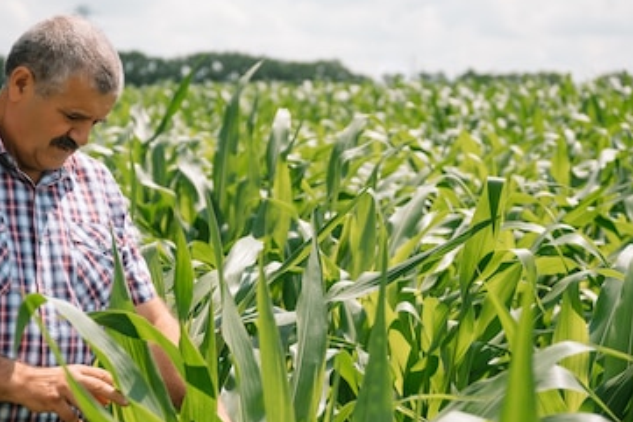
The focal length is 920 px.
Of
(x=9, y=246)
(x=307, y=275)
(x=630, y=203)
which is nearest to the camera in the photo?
(x=307, y=275)

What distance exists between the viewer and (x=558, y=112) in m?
10.1

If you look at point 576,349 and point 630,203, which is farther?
point 630,203

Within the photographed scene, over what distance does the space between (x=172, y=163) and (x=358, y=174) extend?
0.91m

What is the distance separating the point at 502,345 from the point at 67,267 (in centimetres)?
98

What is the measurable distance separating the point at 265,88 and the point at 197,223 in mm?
11068

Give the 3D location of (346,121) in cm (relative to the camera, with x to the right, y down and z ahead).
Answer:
(29, -87, 907)

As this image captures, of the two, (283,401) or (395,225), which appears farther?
(395,225)

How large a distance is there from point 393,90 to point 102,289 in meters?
11.7

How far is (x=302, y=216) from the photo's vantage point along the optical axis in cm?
345

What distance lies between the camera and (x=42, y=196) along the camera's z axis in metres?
2.07

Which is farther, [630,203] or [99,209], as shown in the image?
[630,203]

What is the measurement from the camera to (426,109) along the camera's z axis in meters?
10.5

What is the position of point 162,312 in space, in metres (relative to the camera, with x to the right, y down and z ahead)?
(-0.36, 0.23, 2.12)

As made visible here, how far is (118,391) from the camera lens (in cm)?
162

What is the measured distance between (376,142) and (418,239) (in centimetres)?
293

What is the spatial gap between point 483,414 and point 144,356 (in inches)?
25.4

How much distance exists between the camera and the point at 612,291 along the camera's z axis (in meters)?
1.94

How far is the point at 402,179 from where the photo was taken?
4099mm

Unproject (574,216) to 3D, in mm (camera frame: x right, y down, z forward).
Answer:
(802, 17, 2909)

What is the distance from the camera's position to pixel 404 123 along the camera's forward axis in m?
8.66

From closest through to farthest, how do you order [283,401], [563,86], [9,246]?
[283,401], [9,246], [563,86]

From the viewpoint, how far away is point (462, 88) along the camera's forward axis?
42.8 ft
